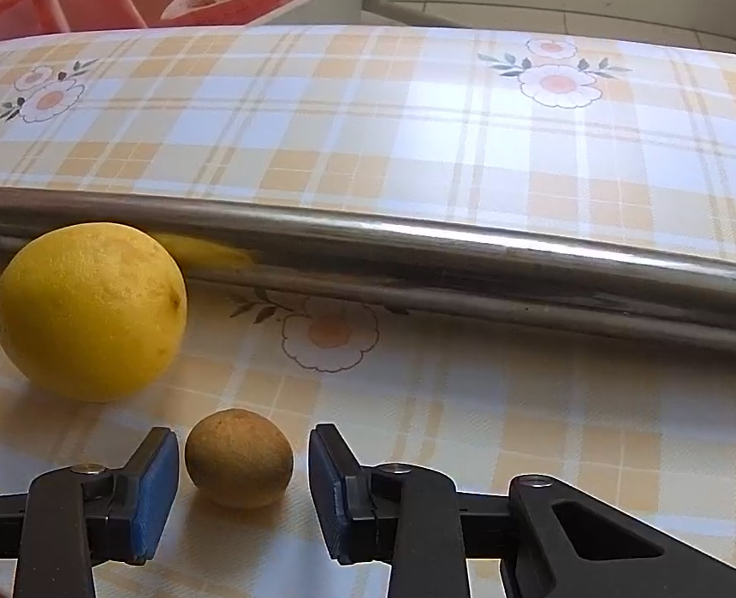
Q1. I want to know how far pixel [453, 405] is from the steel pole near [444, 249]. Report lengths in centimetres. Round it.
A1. Just about 5 centimetres.

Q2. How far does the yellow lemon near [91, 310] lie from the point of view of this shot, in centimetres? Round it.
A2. Roughly 16 centimetres from the viewpoint.

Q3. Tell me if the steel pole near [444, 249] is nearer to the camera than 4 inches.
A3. no

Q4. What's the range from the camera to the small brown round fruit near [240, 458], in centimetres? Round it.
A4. About 16 centimetres from the camera.

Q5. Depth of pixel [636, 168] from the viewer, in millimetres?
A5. The camera is 240 millimetres from pixel [636, 168].

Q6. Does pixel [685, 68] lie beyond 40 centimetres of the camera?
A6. no

